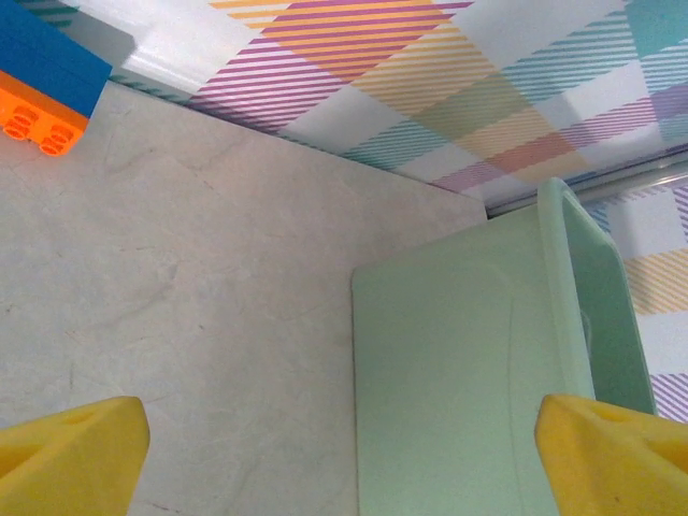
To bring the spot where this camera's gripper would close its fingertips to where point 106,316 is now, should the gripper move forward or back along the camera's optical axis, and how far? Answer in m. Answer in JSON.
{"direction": "forward", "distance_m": 0.141}

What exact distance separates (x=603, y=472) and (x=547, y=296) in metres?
0.205

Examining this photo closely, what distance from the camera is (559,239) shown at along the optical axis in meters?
0.261

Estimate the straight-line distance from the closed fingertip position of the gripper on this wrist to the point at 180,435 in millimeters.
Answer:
197

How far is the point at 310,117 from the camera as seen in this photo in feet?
1.206

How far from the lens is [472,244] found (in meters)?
0.314

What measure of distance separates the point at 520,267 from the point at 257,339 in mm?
189

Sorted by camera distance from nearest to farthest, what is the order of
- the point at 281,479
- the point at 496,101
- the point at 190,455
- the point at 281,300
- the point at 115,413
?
the point at 115,413 < the point at 190,455 < the point at 281,479 < the point at 281,300 < the point at 496,101

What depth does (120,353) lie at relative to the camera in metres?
0.236

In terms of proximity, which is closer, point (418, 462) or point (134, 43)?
point (134, 43)

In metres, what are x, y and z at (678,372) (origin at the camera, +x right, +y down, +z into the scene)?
(0.493, 0.163, 0.604)

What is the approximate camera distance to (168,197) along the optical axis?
278 millimetres

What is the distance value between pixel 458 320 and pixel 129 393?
0.719ft

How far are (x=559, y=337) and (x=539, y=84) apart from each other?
9.43 inches

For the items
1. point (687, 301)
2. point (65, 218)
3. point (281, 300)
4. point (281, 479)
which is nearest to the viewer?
point (65, 218)

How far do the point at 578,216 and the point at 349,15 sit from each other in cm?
22.9

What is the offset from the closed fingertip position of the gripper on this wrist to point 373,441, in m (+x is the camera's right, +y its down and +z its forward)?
(0.028, 0.114, 0.252)

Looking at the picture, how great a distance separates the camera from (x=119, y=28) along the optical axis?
0.798ft

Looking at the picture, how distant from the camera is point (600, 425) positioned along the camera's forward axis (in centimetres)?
7.4

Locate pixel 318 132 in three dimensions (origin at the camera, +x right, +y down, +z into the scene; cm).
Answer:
(-1.8, -11.8, 39.5)

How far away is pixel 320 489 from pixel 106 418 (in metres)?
0.284

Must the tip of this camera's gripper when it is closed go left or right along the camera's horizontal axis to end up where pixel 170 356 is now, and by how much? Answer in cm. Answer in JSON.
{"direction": "left", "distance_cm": 10.3}

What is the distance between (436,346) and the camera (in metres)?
0.317

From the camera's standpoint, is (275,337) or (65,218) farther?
(275,337)

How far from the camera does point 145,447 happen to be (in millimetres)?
94

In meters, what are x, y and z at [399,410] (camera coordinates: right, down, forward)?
(0.048, 0.119, 0.332)

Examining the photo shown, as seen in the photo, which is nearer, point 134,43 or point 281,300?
point 134,43
